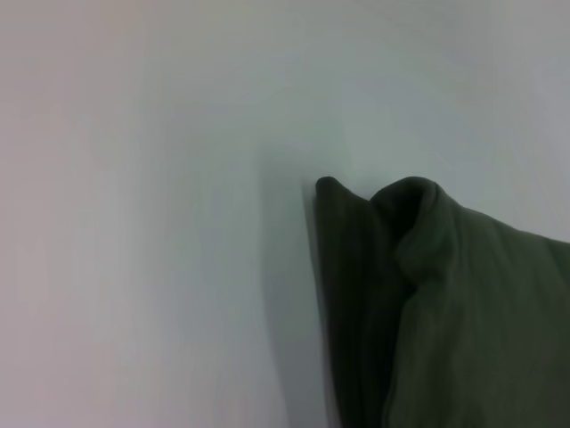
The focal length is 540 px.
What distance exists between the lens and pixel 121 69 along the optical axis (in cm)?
22.9

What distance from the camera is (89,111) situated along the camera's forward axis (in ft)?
0.690

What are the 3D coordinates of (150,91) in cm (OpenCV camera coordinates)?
(-5.5, -5.4, 23.3)

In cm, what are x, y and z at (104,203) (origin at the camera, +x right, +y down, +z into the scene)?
(-6.3, -0.5, 19.7)

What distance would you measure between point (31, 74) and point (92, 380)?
114 millimetres

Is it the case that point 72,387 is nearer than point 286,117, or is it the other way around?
point 72,387

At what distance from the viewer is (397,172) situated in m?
0.313

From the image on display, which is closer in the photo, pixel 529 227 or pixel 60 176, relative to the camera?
pixel 60 176

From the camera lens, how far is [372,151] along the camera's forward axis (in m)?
0.309

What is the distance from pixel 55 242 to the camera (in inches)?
7.09

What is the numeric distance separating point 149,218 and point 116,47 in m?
0.081

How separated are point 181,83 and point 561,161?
35.5 cm

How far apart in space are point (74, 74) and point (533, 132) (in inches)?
14.82

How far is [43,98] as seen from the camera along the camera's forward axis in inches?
7.93

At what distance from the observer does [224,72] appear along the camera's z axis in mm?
267

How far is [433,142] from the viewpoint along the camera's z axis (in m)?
0.352

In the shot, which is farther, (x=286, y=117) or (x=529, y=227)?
(x=529, y=227)
